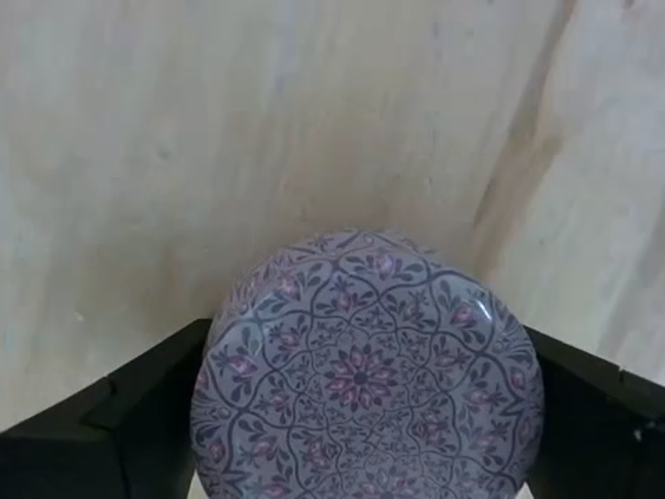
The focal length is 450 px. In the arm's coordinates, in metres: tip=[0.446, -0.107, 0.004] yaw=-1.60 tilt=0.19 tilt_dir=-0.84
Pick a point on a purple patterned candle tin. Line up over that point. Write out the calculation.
Purple patterned candle tin: pixel (367, 363)
Spot straight below the gripper: (341, 332)
Error right in the image ≈ -0.004 m
Error up in the image ≈ 0.011 m (as if seen from straight overhead; perspective puts the point's pixel below the landing spot)
Image right, in the arm's axes = (cos(yaw), sin(yaw)) = (cos(-1.60), sin(-1.60)) = (-0.029, -1.000)
Image up, in the arm's axes = (-sin(yaw), cos(yaw)) = (1.000, -0.029)
Move = error right × image right + error up × image up = -0.004 × (-0.029, -1.000) + 0.011 × (1.000, -0.029) = (0.011, 0.004) m
Target = tip + move = (0.446, -0.107) + (0.011, 0.004) = (0.457, -0.103) m
Distance to move = √(0.011² + 0.004²) = 0.012 m
Lined up before the move (within 0.02 m)? 0.012 < 0.02, so yes
